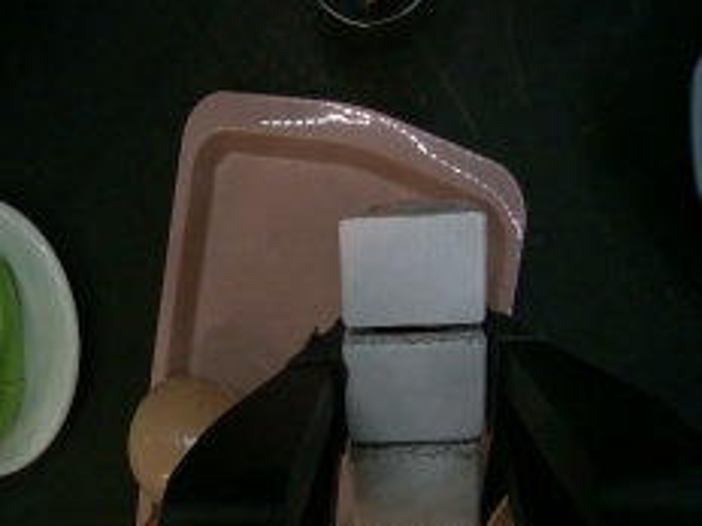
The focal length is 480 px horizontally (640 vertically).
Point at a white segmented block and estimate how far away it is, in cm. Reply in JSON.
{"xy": [400, 488], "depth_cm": 11.5}
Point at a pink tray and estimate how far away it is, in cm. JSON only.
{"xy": [264, 188], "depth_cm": 20.8}
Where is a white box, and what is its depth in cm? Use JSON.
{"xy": [419, 264], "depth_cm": 10.8}
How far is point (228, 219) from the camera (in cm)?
21.0
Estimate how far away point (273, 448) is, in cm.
8.0
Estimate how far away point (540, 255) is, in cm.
20.4
